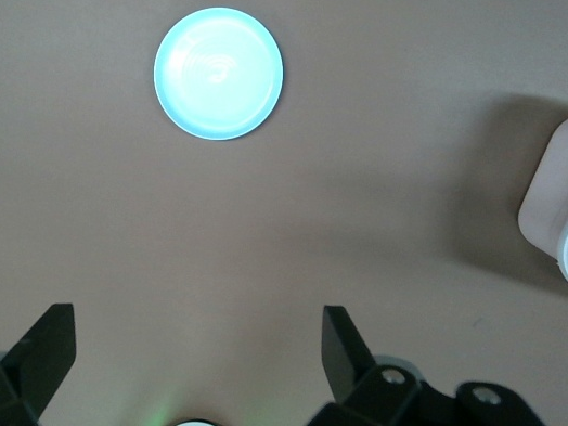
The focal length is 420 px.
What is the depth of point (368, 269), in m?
0.636
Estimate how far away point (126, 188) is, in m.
0.658
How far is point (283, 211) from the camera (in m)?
0.637
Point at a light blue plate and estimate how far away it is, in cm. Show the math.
Pixel: (217, 67)
Opposite edges: (218, 8), (218, 139)
Size in the image = 139 - 8 = 131 px
Actual size ~ 18.5 cm
Depth = focal length * actual size / size in the image = 420 * 18.5 / 131 = 59.3 cm
